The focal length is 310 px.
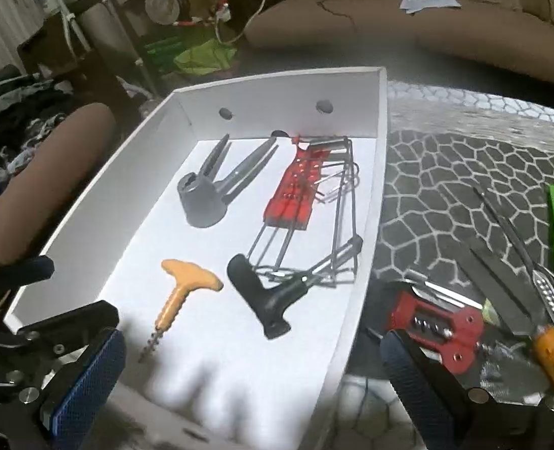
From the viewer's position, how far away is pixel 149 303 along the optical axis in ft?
1.03

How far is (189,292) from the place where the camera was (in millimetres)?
310

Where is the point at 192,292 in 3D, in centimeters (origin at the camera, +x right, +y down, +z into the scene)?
(-8.8, 7.0, 31.2)

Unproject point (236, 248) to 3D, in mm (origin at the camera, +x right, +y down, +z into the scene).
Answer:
(-44, 25, 336)

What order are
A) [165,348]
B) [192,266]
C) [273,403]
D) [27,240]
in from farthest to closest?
1. [27,240]
2. [192,266]
3. [165,348]
4. [273,403]

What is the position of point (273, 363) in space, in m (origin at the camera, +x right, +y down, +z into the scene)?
(-0.001, 0.118, 0.248)

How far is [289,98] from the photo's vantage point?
0.38 metres

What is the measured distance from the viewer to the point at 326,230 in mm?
319

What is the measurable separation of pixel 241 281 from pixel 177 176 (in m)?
0.23

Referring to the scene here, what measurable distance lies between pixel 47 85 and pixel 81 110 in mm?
161

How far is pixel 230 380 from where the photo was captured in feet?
0.81

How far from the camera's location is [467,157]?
1.137 feet

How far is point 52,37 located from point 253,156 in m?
1.08

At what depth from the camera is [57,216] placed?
69.0 cm

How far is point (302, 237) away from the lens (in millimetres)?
323

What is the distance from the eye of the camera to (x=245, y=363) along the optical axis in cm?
25.2

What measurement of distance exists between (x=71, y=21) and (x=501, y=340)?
127.2cm

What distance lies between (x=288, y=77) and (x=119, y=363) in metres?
0.35

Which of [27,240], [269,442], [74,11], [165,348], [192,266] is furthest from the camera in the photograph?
[74,11]

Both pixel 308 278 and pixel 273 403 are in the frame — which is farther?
pixel 308 278

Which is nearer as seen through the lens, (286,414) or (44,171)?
(286,414)

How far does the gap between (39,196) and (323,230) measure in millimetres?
740

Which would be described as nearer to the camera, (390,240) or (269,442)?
(269,442)
